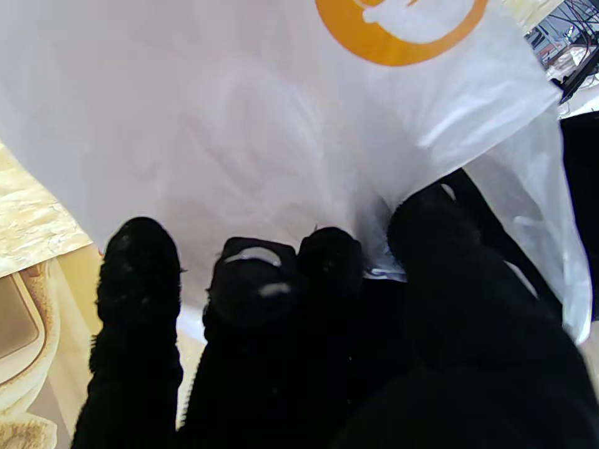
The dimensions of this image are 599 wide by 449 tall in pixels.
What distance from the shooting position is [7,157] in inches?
9.95

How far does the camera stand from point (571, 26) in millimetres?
1360

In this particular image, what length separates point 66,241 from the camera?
0.414 m

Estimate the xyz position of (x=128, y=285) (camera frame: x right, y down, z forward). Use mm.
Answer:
(-47, 17, 96)

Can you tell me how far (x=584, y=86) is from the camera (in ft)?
4.260

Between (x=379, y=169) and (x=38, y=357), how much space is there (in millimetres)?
431

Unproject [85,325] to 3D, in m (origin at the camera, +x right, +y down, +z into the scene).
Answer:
(-0.249, 0.118, 0.406)

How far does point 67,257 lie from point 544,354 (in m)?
0.509

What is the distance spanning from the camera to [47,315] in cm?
39.7

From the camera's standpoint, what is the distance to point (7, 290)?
1.291 ft

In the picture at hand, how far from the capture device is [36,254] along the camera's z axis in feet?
1.301

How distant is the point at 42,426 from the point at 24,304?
135 millimetres

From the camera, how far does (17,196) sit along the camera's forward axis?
0.971 feet

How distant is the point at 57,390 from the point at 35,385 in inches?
0.84

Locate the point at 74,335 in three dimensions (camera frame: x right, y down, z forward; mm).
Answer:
(-255, 127, 396)

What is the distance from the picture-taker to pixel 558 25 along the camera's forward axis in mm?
1395
